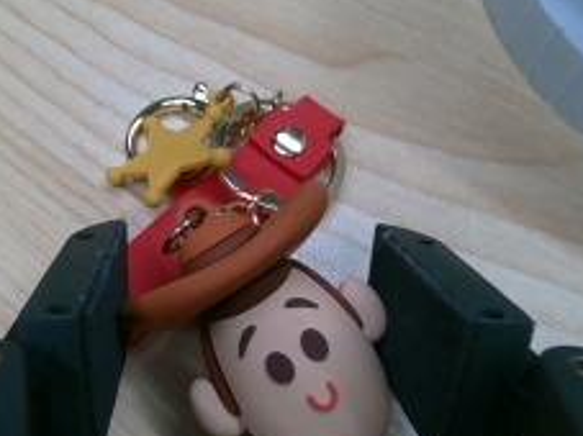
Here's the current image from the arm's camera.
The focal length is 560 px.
For this image, determine the depth of the small cowboy-figure keychain near x=291, y=365. (in inches) A rough figure will do.
=> about 3 inches
Give the pixel coordinates of a red strap.
=> x=278, y=155
In terms of distance to the camera, which is greater: pixel x=14, y=78 or pixel x=52, y=429?
=> pixel x=14, y=78
I need to know if the yellow star charm is closer than 2 inches to the camera.
=> no
